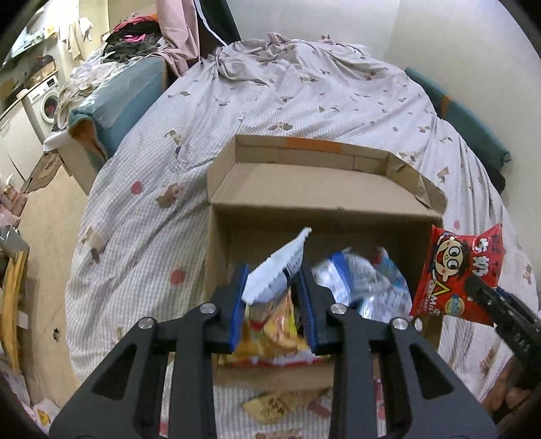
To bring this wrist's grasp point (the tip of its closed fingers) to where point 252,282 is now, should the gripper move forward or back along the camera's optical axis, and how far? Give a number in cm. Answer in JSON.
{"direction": "back", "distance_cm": 3.3}

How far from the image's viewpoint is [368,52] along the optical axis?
1.014 meters

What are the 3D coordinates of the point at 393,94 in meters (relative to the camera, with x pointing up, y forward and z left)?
(0.578, 0.739, -0.572)

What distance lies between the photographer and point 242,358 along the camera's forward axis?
0.182 meters

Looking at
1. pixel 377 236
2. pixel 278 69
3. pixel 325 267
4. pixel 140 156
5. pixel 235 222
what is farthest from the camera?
pixel 278 69

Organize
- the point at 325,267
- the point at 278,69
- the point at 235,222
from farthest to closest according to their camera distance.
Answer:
1. the point at 278,69
2. the point at 235,222
3. the point at 325,267

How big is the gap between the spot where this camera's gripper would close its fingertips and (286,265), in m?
0.029

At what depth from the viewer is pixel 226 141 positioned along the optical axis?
44.9 centimetres

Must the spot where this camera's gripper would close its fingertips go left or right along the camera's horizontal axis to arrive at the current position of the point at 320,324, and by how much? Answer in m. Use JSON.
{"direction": "right", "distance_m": 0.018}

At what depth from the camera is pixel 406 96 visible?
70.4 centimetres

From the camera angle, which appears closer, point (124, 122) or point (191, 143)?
point (124, 122)

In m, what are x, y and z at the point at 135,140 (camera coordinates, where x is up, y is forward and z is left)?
(0.153, 0.334, 0.275)

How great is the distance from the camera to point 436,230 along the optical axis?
0.174 meters

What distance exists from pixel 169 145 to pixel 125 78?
222 mm

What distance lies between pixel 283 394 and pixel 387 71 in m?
1.311

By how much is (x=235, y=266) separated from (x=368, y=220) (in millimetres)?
179

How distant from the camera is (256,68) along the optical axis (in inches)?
28.77

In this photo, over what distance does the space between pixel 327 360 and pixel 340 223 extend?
0.173 metres

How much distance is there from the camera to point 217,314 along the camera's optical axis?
0.245 ft

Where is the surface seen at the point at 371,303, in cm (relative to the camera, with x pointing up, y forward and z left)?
(-10.0, 20.6, -11.5)

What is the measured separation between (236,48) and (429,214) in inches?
45.23

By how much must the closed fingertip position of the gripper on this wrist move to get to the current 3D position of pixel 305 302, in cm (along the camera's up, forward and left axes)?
(-0.3, -4.5, -1.5)

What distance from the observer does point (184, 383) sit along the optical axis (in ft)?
0.132

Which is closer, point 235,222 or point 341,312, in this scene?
point 341,312

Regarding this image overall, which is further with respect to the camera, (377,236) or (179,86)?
(179,86)

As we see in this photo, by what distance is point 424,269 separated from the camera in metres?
0.180

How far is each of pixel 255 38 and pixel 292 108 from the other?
28.80 inches
